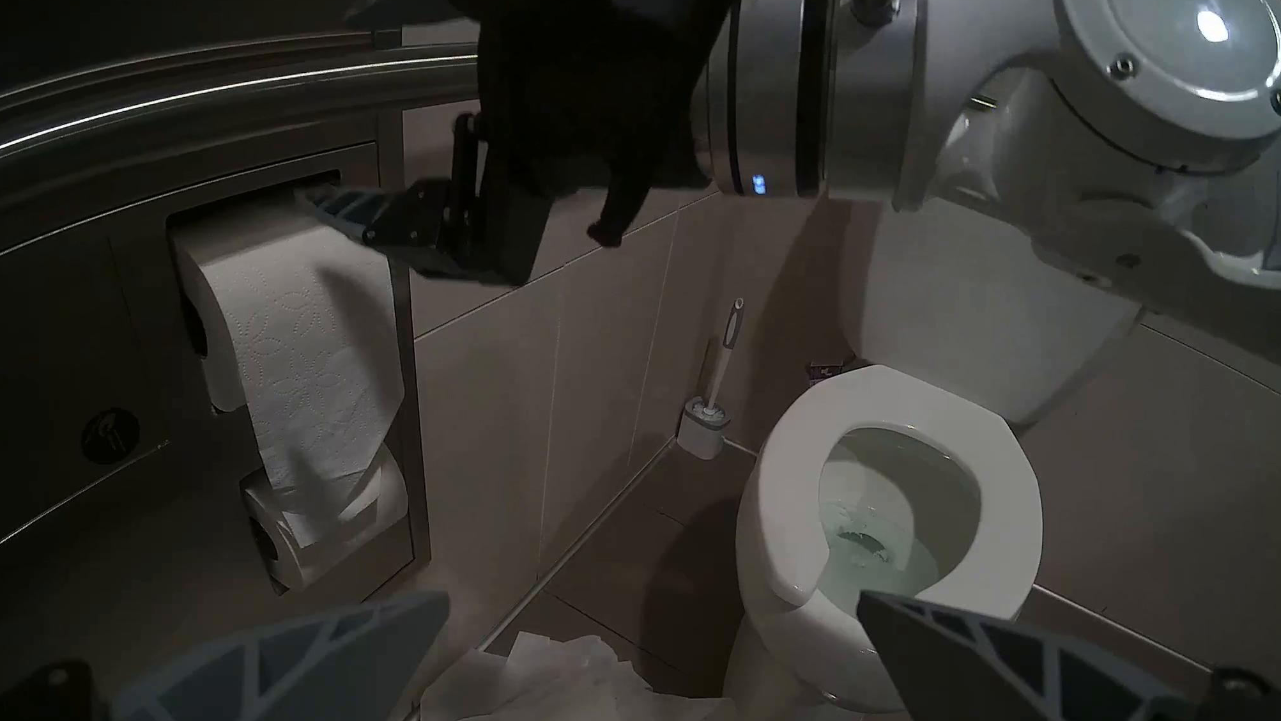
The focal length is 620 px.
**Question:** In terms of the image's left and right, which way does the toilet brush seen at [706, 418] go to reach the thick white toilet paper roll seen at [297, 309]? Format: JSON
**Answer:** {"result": "left"}

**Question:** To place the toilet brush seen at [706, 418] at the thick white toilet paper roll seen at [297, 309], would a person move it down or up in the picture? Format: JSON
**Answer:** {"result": "up"}

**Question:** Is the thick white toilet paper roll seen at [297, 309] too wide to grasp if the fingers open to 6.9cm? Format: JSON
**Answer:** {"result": true}

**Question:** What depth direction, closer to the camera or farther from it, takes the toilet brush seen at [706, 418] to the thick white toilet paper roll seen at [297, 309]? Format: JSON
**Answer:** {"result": "closer"}

